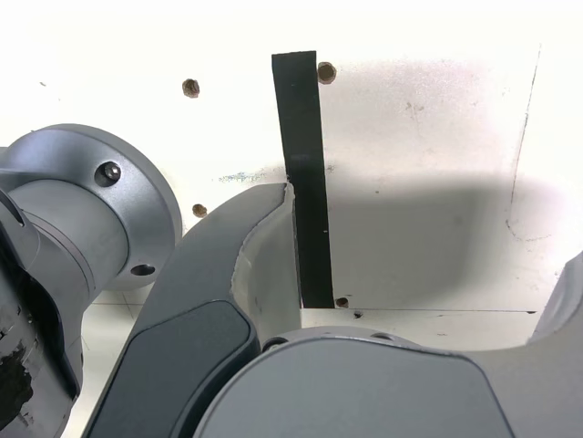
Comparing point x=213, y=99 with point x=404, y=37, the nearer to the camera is point x=404, y=37.
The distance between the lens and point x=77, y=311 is 16.1cm.
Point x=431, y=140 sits 16.8cm from the camera.
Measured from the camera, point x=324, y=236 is 20.2cm away.
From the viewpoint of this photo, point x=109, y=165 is 18.2cm away.
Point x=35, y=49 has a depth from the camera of 17.0cm.
